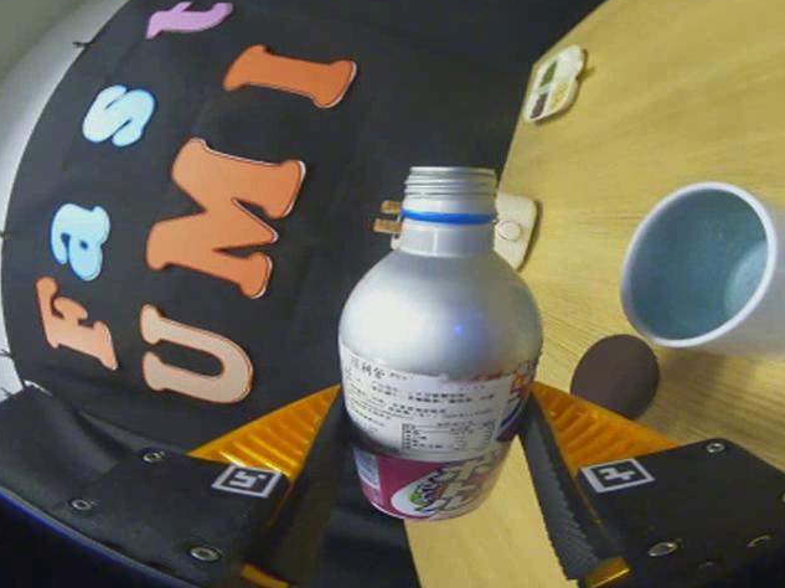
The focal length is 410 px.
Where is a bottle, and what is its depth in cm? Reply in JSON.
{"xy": [439, 325], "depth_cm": 10.0}
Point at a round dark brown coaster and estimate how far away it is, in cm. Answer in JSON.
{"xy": [615, 371], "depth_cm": 26.9}
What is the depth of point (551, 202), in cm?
46.5
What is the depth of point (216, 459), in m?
0.083
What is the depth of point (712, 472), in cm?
5.8
